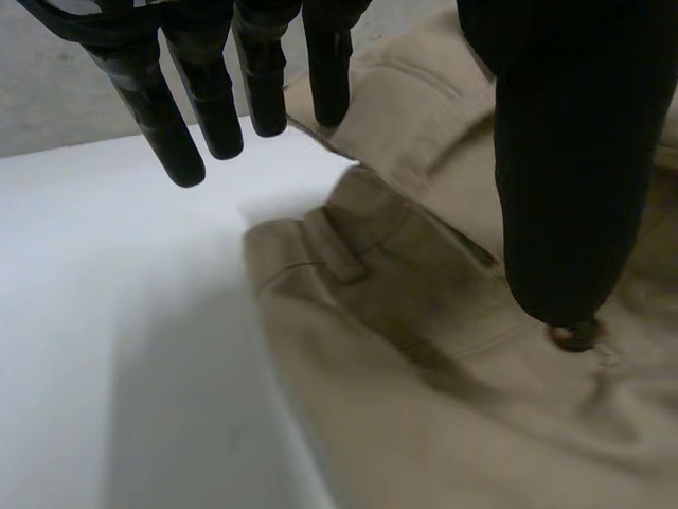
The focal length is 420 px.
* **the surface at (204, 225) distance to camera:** 38.7 cm.
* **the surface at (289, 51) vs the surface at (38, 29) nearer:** The surface at (38, 29).
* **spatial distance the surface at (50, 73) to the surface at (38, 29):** 4.5 cm.
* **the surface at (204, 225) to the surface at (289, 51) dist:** 33.4 cm.
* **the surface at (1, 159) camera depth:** 47.7 cm.
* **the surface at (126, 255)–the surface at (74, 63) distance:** 29.9 cm.
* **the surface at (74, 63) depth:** 48.7 cm.
